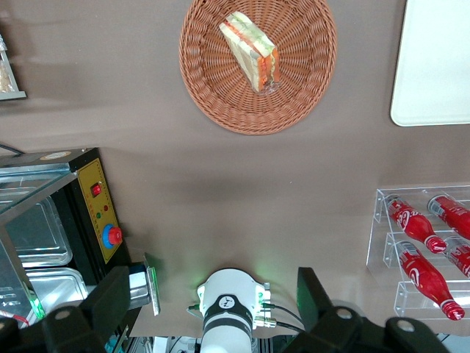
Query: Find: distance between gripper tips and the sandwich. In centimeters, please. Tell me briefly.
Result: Estimated at 40.3 cm.
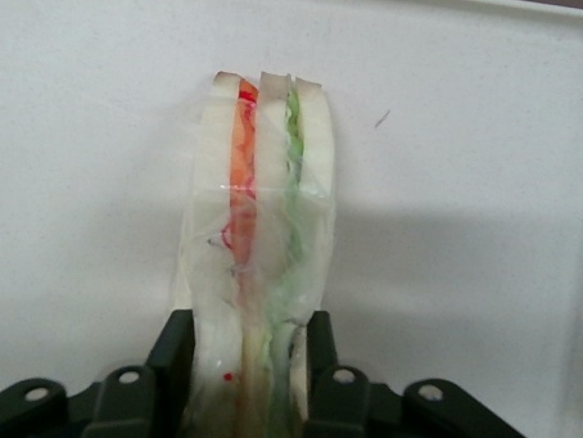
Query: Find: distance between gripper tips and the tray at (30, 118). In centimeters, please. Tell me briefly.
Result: Estimated at 13.3 cm.
